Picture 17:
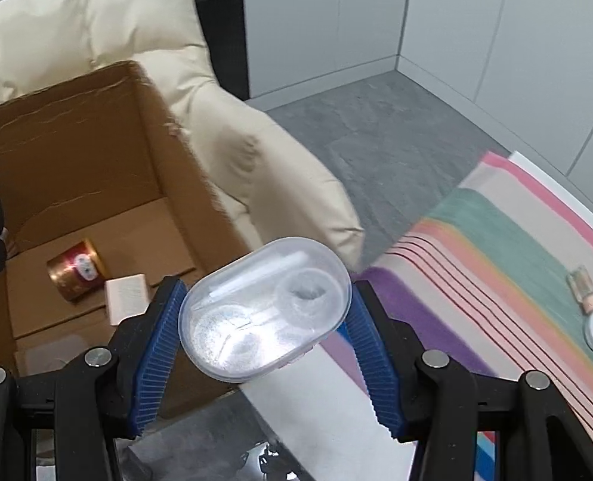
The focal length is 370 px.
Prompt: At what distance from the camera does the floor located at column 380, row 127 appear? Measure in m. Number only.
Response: 1.259

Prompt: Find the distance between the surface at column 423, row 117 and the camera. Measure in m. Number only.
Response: 1.303

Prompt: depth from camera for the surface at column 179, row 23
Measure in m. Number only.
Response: 0.451

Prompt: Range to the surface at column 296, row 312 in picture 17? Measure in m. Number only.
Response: 0.114

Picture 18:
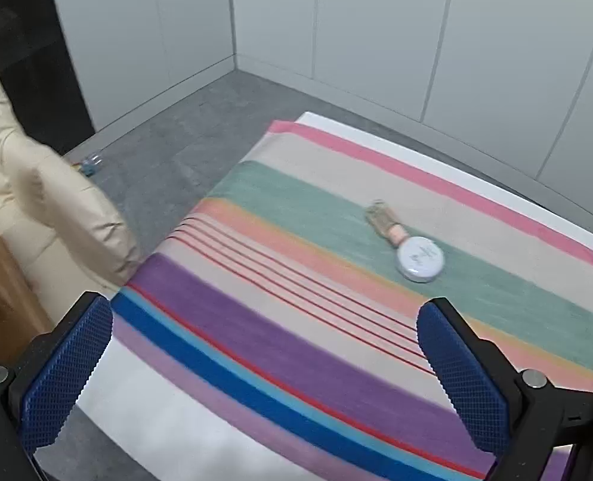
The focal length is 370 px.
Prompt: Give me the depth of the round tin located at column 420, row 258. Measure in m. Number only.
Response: 0.406

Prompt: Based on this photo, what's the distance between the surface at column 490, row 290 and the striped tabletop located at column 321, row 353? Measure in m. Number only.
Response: 0.218

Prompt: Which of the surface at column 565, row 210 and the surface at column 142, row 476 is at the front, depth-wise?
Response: surface at column 142, row 476

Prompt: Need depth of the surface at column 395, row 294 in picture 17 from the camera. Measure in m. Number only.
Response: 0.377

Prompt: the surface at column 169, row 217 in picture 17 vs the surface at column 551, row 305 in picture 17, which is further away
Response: surface at column 169, row 217 in picture 17

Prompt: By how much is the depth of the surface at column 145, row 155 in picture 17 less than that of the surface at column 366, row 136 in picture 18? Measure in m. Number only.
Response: 0.134

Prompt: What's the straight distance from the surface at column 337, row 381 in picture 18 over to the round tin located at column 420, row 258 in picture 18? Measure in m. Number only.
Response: 0.167

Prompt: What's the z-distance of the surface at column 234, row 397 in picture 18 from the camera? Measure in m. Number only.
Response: 0.323

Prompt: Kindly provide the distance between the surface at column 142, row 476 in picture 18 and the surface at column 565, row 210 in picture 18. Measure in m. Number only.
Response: 1.468

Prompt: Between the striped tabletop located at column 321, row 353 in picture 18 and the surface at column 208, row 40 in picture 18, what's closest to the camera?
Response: striped tabletop located at column 321, row 353 in picture 18

